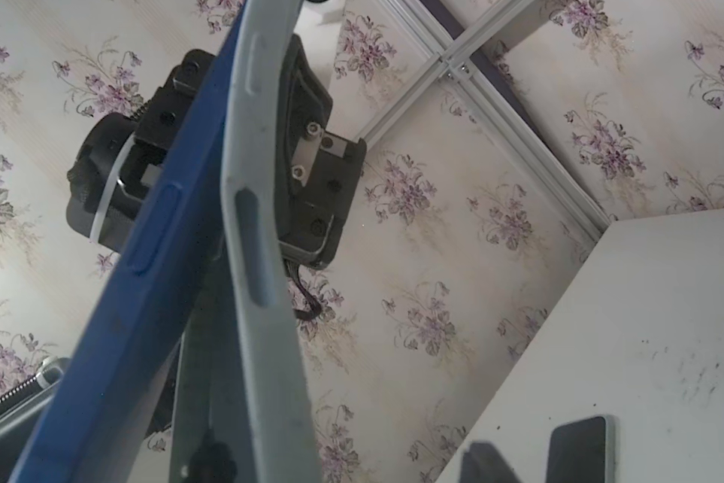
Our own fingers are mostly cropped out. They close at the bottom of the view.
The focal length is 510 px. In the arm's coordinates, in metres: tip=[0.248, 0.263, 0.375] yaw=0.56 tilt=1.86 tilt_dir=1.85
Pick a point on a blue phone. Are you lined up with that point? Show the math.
Blue phone: pixel (119, 356)
Where the gripper would land if lowered straight down: (338, 467)
Error right in the picture: about -0.009 m
Error up in the picture: about -0.009 m, ignoring height (the point only appears above the landing spot because of the viewpoint)
Picture right, in the arm's axes = (cos(yaw), sin(yaw)) = (cos(0.56), sin(0.56)) = (0.847, 0.531)
Picture up, in the arm's axes = (-sin(yaw), cos(yaw)) = (-0.531, 0.847)
Move = error right * picture right + error up * picture up = -0.009 * (0.847, 0.531) + (-0.009) * (-0.531, 0.847) = (-0.003, -0.012) m
Goal = tip + move = (0.248, 0.263) + (-0.003, -0.012) = (0.245, 0.251) m
Distance to move = sqrt((-0.003)^2 + (-0.012)^2) = 0.012 m
Lined up (within 0.02 m)? 0.012 < 0.02, so yes
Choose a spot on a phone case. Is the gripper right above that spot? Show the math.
Phone case: pixel (261, 199)
Where the gripper would land if lowered straight down: (338, 467)
Error right in the picture: about 0.021 m, ignoring height (the point only appears left of the landing spot because of the viewpoint)
Error up in the picture: about 0.007 m
Picture right, in the arm's axes = (cos(yaw), sin(yaw)) = (cos(0.56), sin(0.56)) = (0.847, 0.531)
Picture up, in the arm's axes = (-sin(yaw), cos(yaw)) = (-0.531, 0.847)
Move = error right * picture right + error up * picture up = 0.021 * (0.847, 0.531) + 0.007 * (-0.531, 0.847) = (0.014, 0.017) m
Goal = tip + move = (0.248, 0.263) + (0.014, 0.017) = (0.262, 0.280) m
Distance to move = sqrt(0.014^2 + 0.017^2) = 0.022 m
Lined up (within 0.02 m)? 0.022 >= 0.02, so no
